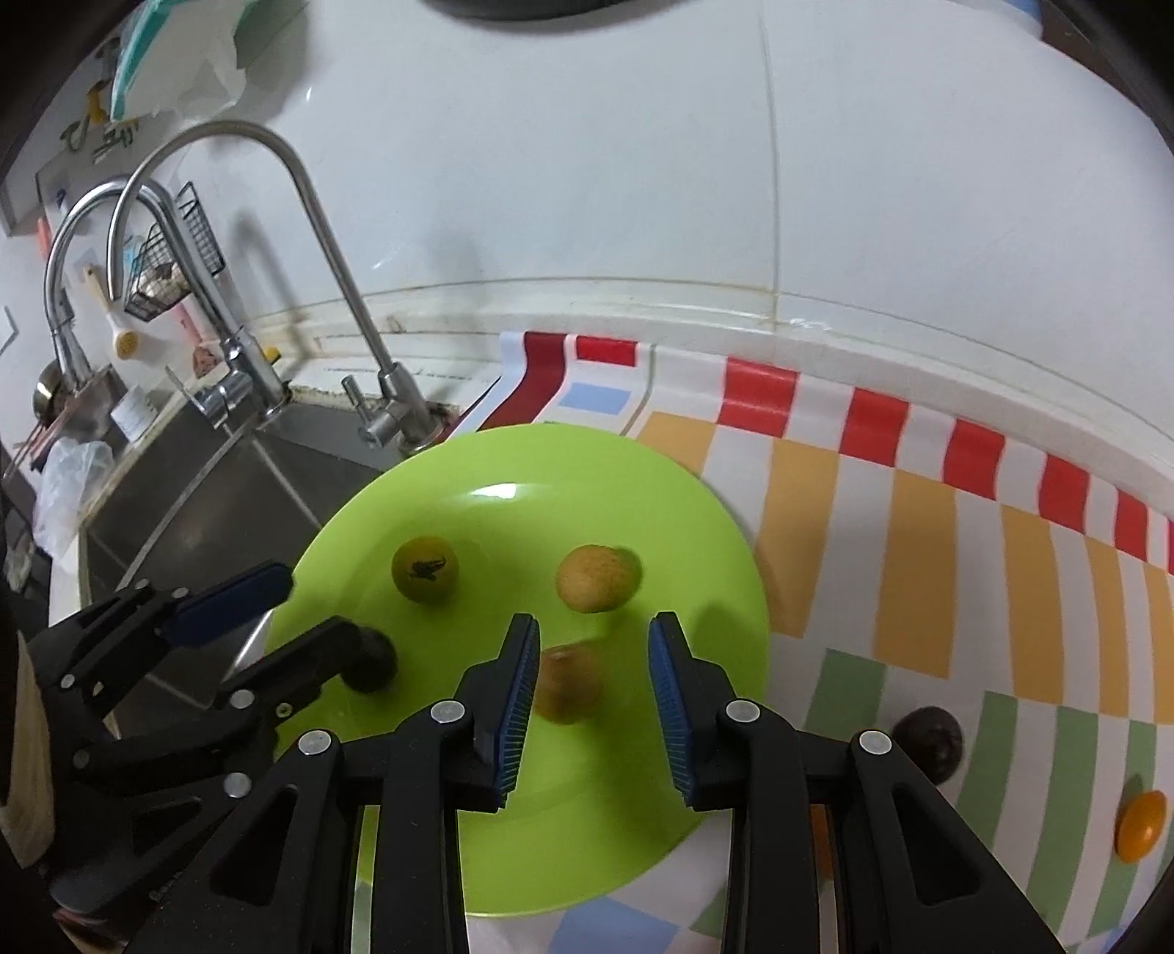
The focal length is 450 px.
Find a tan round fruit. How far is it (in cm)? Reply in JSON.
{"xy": [599, 578], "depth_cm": 16.3}
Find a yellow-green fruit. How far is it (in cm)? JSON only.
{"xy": [426, 569], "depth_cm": 17.6}
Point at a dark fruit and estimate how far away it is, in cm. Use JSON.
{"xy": [930, 742], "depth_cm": 10.0}
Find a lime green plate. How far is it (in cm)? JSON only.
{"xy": [514, 470], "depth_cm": 22.4}
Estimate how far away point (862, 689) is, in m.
0.14
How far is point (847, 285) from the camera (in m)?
0.19
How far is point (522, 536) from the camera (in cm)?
20.6
